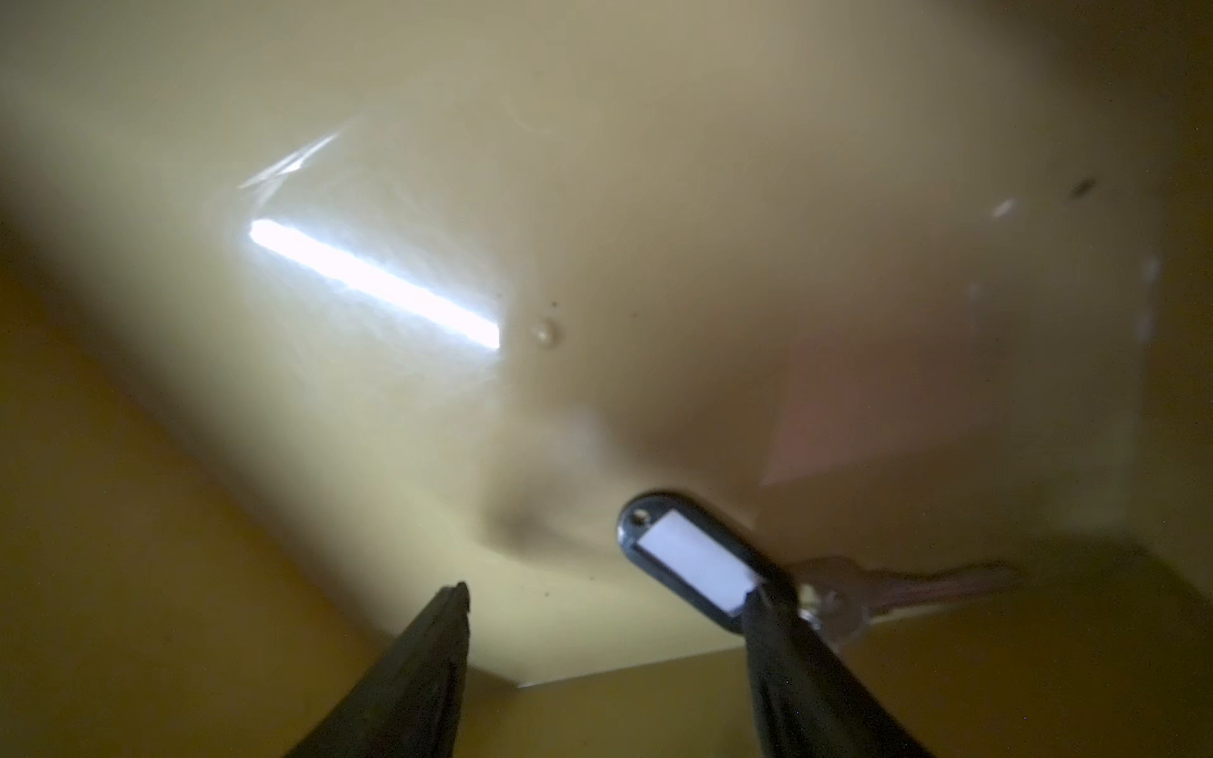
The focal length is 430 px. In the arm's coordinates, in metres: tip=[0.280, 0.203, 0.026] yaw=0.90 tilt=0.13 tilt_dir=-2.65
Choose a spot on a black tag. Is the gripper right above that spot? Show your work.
Black tag: at (697, 564)
Going straight down, the gripper lands at: (608, 560)
Offset right in the picture ≈ 0.021 m
Offset up in the picture ≈ 0.005 m
Picture right, in the arm's axes = (cos(yaw), sin(yaw)) = (cos(0.90), sin(0.90)) = (0.622, 0.783)
Picture up, in the arm's axes = (-sin(yaw), cos(yaw)) = (-0.783, 0.622)
Move = offset right · picture right + offset up · picture up = 0.021 · (0.622, 0.783) + 0.005 · (-0.783, 0.622) = (0.009, 0.020) m
Goal = tip + move = (0.280, 0.203) + (0.009, 0.020) = (0.289, 0.223) m
Length of the move = √(0.009² + 0.020²) = 0.022 m
Lined up (within 0.02 m)? 0.022 ≥ 0.02, so no
